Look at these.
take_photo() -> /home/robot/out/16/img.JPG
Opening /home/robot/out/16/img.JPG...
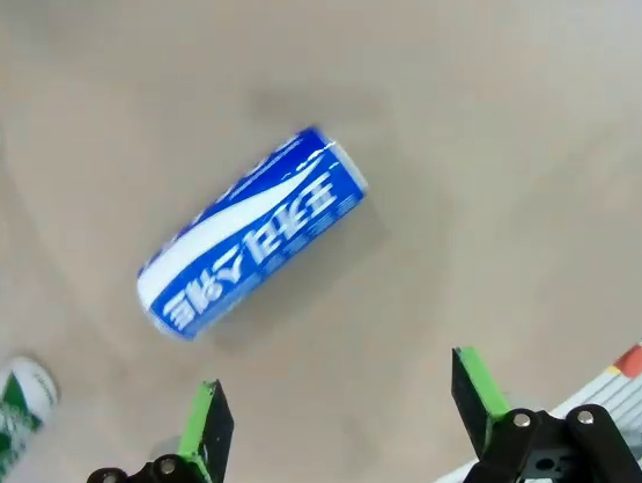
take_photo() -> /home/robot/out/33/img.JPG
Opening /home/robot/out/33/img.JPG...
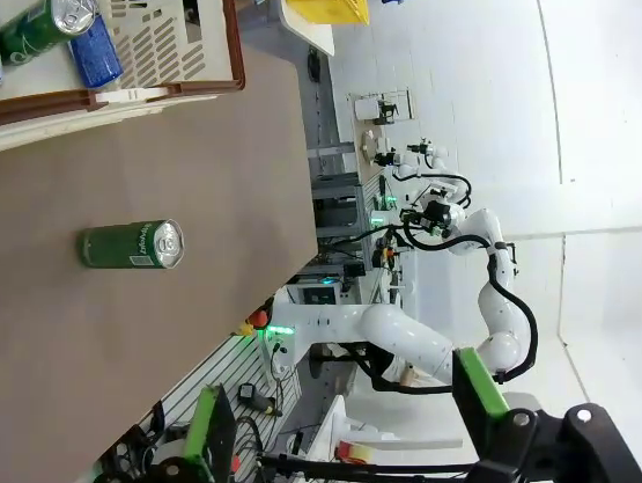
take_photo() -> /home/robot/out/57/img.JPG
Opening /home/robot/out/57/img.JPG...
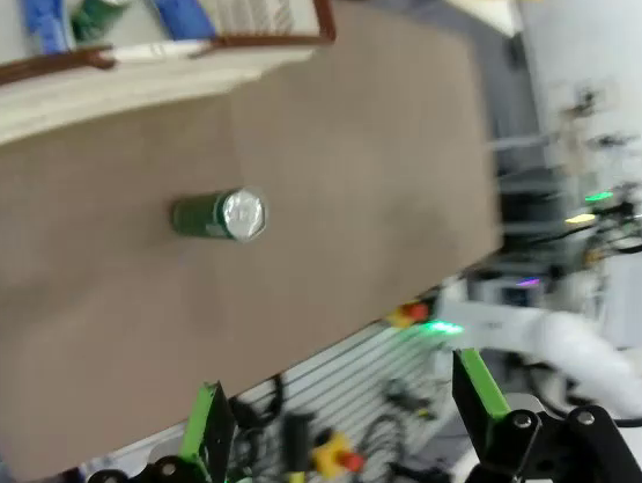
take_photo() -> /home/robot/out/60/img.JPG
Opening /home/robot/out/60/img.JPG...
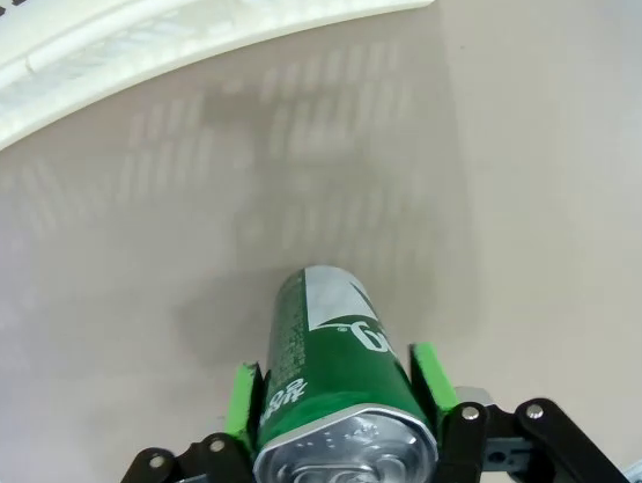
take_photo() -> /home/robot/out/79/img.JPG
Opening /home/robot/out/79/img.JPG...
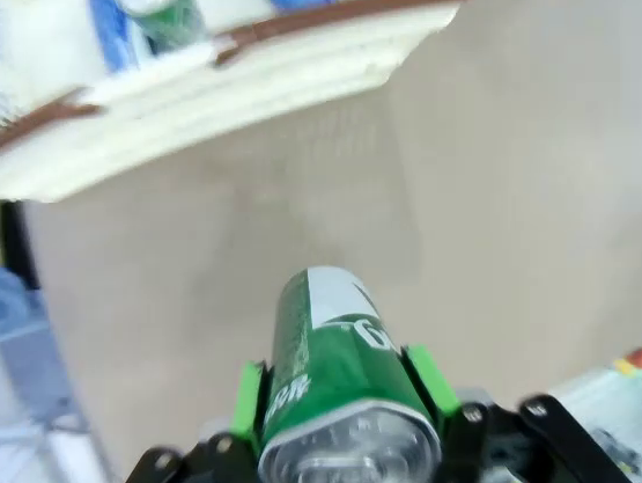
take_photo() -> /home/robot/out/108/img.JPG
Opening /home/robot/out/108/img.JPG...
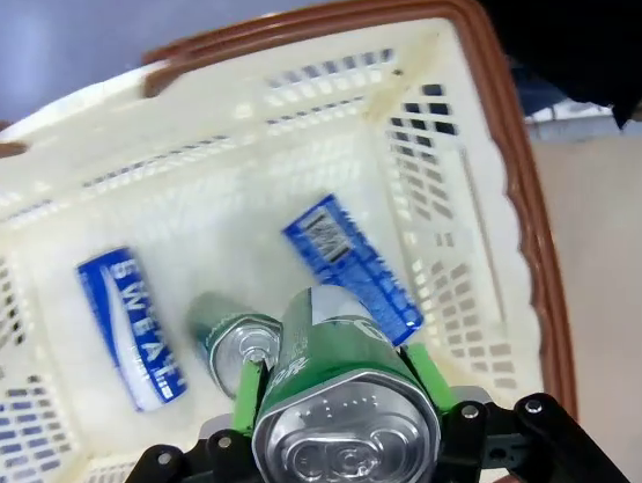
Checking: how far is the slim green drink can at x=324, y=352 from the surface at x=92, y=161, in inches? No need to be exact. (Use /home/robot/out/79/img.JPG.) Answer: 11
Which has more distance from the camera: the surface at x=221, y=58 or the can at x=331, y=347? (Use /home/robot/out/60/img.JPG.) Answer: surface at x=221, y=58
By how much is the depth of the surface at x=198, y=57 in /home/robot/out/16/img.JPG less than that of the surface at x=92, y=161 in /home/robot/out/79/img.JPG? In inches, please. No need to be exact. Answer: 3
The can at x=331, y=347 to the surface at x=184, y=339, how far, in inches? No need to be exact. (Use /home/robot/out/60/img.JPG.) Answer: 5
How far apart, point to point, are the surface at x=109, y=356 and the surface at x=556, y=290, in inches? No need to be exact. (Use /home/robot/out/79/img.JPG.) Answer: 21
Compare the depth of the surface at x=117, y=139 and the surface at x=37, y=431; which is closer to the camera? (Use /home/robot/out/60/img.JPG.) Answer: surface at x=117, y=139
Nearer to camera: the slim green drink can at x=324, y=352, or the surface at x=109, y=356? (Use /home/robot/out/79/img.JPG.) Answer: slim green drink can at x=324, y=352
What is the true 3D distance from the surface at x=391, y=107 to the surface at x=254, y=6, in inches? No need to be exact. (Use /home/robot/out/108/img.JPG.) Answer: 48
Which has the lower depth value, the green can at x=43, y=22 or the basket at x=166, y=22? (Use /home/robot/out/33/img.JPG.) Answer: green can
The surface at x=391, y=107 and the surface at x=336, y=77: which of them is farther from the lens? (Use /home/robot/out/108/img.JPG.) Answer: surface at x=391, y=107
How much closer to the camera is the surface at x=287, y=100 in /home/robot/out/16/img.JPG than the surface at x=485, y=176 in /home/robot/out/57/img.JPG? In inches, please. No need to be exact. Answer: 31
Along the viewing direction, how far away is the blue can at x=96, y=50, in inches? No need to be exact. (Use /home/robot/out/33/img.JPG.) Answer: 16
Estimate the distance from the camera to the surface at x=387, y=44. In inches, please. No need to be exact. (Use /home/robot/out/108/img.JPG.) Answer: 8
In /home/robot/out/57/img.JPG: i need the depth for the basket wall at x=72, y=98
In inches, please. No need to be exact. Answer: 12
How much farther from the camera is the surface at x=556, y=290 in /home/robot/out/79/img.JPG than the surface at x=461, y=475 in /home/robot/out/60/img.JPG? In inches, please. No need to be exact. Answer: 15
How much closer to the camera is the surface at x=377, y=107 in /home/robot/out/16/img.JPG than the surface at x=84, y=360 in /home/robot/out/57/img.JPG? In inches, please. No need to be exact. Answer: 6
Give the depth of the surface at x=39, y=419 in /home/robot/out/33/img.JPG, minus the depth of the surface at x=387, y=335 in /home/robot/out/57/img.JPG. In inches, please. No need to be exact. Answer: -23
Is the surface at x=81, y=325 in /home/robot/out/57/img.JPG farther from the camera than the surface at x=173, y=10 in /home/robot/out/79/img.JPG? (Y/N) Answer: Y
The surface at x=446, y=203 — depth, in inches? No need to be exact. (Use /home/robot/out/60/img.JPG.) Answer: 9
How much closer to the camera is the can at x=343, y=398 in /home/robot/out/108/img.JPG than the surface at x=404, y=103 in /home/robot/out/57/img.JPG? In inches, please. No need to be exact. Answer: 27
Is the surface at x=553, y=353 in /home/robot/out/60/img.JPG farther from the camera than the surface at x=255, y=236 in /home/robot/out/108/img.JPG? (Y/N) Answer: N
